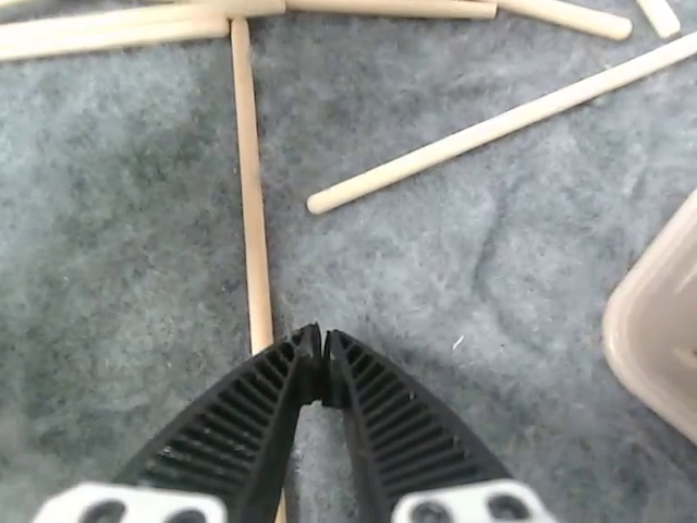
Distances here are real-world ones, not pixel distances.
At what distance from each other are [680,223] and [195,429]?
13.2cm

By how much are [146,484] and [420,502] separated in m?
0.042

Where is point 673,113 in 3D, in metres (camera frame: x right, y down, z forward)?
(0.094, -0.041, 0.141)

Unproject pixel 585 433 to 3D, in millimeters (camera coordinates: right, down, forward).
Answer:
(61, 44, 125)

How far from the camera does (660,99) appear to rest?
14.2 centimetres

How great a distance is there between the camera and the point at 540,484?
12.3 cm

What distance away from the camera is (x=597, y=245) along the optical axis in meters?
0.135

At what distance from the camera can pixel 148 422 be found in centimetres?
13.4

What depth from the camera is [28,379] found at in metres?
0.140

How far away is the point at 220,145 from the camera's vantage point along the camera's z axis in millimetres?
152

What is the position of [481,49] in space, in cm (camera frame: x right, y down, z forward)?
(4.2, -6.3, 15.2)

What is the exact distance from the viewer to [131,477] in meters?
0.078

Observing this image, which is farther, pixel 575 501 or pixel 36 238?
pixel 36 238

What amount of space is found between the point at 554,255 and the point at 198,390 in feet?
0.340

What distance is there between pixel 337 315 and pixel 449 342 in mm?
31

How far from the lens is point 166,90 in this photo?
158 millimetres

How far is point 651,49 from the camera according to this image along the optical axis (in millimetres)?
146

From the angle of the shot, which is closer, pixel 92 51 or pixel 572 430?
pixel 572 430

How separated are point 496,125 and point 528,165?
1.5cm

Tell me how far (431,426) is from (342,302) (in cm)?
5.3
